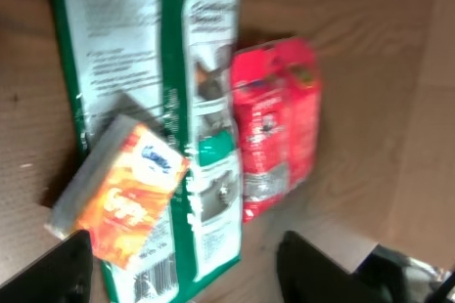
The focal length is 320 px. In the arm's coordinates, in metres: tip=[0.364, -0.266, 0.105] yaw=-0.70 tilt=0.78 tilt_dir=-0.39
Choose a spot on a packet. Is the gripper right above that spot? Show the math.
Packet: pixel (146, 10)
Spot straight below the gripper: (44, 162)
Gap right in the picture ≈ 0.055 m
Gap up in the picture ≈ 0.081 m
Picture right, in the arm's axes = (cos(yaw), sin(yaw)) = (cos(-0.70), sin(-0.70)) = (0.765, -0.644)
Picture up, in the arm's axes = (-sin(yaw), cos(yaw)) = (0.644, 0.765)
Move = gap right × picture right + gap up × picture up = 0.055 × (0.765, -0.644) + 0.081 × (0.644, 0.765) = (0.094, 0.027) m
Target = tip + move = (0.364, -0.266) + (0.094, 0.027) = (0.458, -0.239) m
Distance to move = √(0.094² + 0.027²) = 0.098 m
Lined up (within 0.02 m)? 0.098 ≥ 0.02, so no
